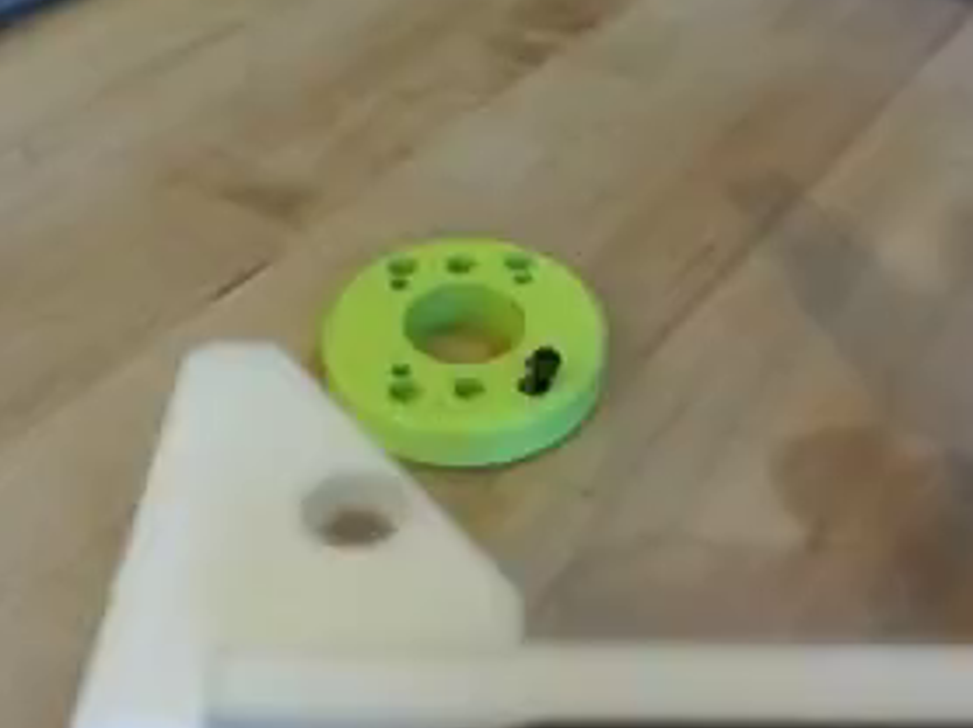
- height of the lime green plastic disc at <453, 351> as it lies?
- I'd say 25 millimetres.
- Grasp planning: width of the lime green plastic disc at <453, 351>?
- Roughly 85 millimetres.
